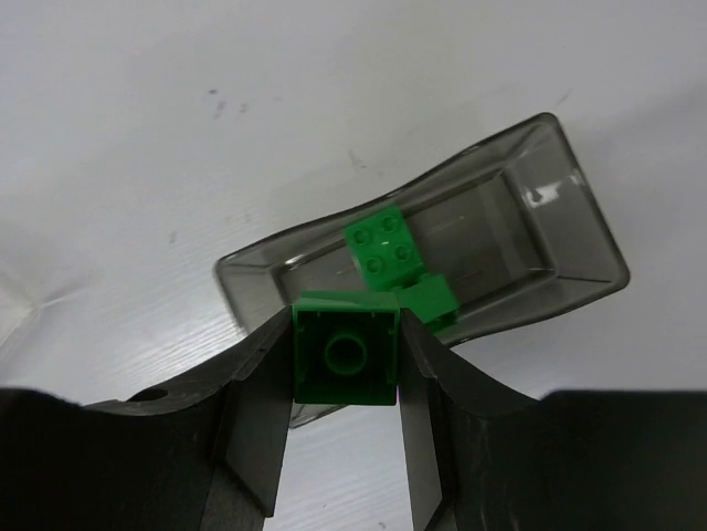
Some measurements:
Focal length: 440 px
- Tell me how far into the scene pixel column 683, row 167 sits, measured from the camera. I need it in m.
= 0.236
- Of pixel column 509, row 145 and pixel column 122, row 48, is the latter farther from the camera?
= Yep
- In this picture, how far from the camera is pixel column 547, row 278 (m)?
= 0.240
- How far into the scene is pixel column 626, row 167, counting from the camera (m)?
= 0.238
- Distance of pixel column 626, row 167 relative to pixel column 547, row 278 (m)?
= 0.076
